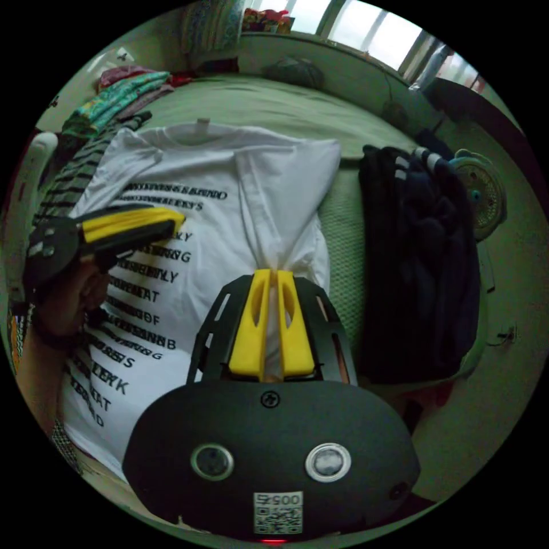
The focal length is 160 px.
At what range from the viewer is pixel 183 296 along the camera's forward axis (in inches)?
5.85

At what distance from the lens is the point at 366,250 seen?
0.645ft

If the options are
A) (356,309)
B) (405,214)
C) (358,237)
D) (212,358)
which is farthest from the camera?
(358,237)

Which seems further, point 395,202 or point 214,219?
point 214,219

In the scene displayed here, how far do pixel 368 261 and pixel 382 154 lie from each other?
175mm

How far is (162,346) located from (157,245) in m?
0.12

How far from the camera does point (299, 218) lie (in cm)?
17.9

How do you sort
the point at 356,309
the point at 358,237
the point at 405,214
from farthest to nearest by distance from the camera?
the point at 358,237 → the point at 356,309 → the point at 405,214

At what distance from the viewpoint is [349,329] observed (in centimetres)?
16.9

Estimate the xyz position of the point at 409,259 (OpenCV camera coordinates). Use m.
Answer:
(0.115, -0.016, 0.110)

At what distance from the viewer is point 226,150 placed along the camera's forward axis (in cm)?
21.7

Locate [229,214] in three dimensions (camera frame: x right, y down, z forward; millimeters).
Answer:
(-59, -79, 187)

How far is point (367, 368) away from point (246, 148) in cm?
32.7

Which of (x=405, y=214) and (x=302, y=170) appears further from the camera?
(x=302, y=170)

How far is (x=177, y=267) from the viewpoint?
15.5cm

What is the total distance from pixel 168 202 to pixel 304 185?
0.618ft

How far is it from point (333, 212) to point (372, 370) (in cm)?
20.6

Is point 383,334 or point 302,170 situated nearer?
point 383,334

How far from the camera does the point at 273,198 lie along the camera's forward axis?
7.39 inches

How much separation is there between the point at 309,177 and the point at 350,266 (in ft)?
0.44

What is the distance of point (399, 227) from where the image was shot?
124 millimetres

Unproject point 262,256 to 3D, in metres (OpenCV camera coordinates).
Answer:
(-0.015, -0.022, 0.166)

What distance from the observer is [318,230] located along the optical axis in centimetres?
18.6
